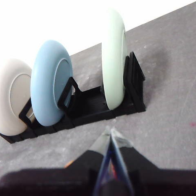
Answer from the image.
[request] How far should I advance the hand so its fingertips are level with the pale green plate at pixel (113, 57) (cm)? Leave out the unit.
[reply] 17.6
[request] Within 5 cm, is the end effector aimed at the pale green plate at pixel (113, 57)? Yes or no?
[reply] Yes.
